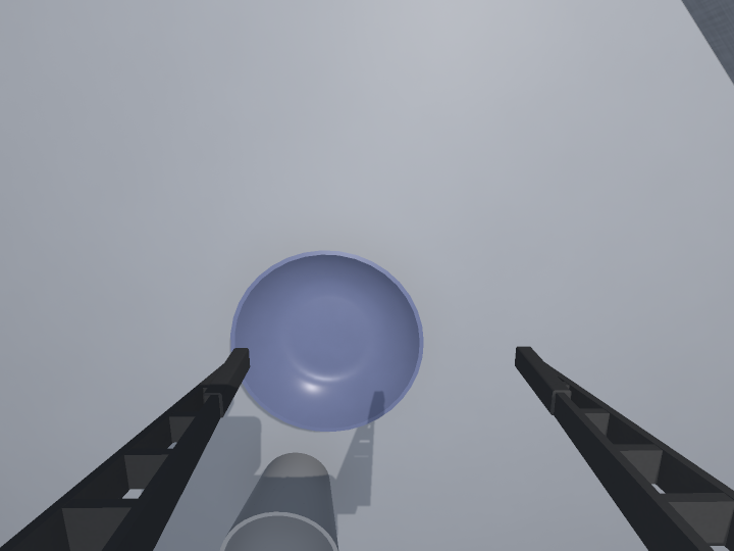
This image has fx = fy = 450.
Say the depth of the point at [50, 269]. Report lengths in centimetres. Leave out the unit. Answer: 34.2
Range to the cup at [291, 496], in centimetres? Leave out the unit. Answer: 31.7
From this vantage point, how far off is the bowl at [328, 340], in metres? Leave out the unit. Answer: 0.354
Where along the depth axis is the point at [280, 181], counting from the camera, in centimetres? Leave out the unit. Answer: 32.9
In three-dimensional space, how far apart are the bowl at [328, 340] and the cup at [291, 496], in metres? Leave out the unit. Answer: 0.113
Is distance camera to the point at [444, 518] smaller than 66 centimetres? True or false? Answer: true
